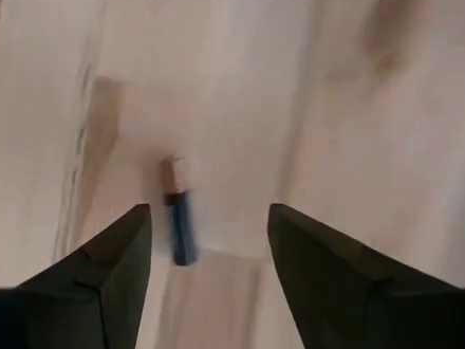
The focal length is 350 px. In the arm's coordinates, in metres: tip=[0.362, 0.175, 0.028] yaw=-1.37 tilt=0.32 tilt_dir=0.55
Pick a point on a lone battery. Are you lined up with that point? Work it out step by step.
Lone battery: pixel (177, 210)
Going straight down, the gripper lands at: (217, 196)
Gap right in the picture ≈ -0.017 m
Gap up in the picture ≈ -0.006 m
Picture right, in the arm's axes = (cos(yaw), sin(yaw)) = (cos(-1.37), sin(-1.37)) = (0.199, -0.980)
Picture up, in the arm's axes = (-sin(yaw), cos(yaw)) = (0.980, 0.199)
Move = gap right × picture right + gap up × picture up = -0.017 × (0.199, -0.980) + (-0.006) × (0.980, 0.199) = (-0.009, 0.015) m
Target = tip + move = (0.362, 0.175) + (-0.009, 0.015) = (0.353, 0.190) m
Length of the move = √((-0.009)² + 0.015²) = 0.017 m
Lined up (within 0.02 m)? 0.017 < 0.02, so yes
